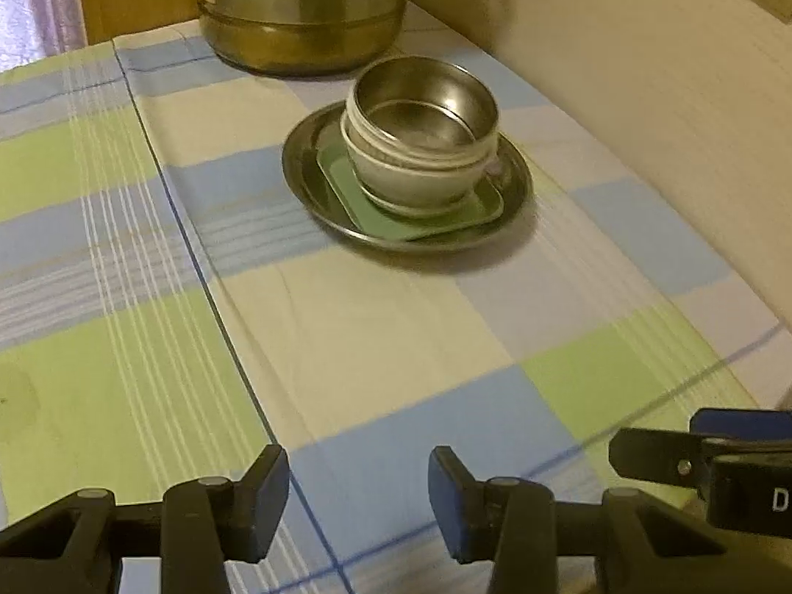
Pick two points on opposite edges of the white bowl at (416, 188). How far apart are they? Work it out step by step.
Physical span: about 9.8 cm
Edges: (348, 153), (471, 187)
Span in the image = sqrt((471 - 348)^2 + (187 - 153)^2) = 128 px
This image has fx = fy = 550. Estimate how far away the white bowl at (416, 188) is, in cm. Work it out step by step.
Depth = focal length * physical span / span in the image = 550 * 9.8 / 128 = 42.1 cm
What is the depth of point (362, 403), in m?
0.350
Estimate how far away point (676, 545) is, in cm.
7.4
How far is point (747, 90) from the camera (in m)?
0.384
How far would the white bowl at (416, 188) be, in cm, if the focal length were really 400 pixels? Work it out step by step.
Depth = focal length * physical span / span in the image = 400 * 9.8 / 128 = 30.6 cm
